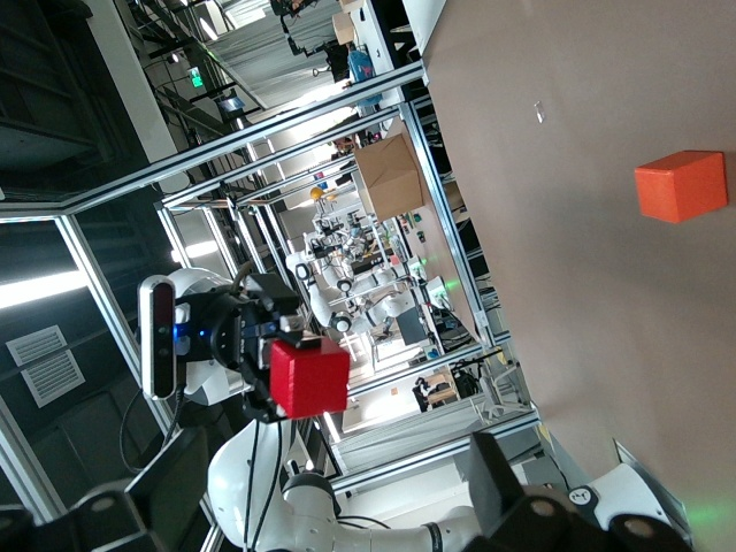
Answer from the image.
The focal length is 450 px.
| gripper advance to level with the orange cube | 0.233 meters |
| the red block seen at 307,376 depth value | 0.390 meters |
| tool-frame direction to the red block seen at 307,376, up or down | down |
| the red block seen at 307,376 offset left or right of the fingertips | 0.043 meters left |
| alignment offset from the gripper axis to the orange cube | 0.284 meters right, then 0.113 meters up |
